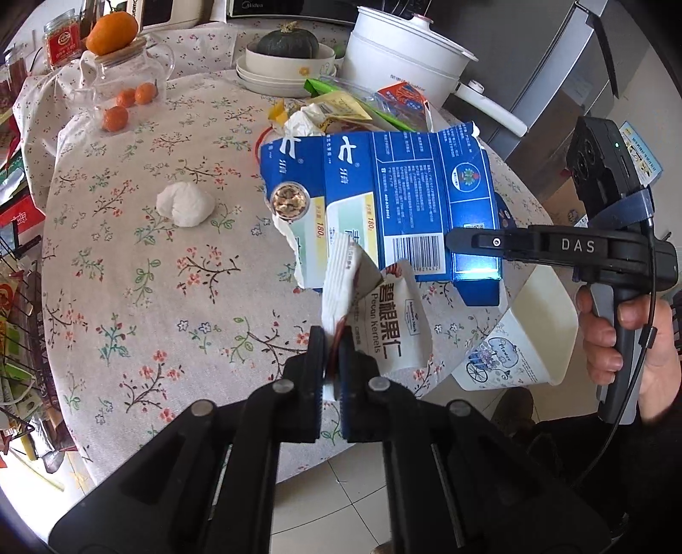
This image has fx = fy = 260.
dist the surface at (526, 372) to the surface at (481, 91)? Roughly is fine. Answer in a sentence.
It comes to 21 inches.
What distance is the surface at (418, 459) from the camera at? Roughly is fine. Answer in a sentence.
The surface at (418, 459) sits about 2 inches away.
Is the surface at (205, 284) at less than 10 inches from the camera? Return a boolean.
true
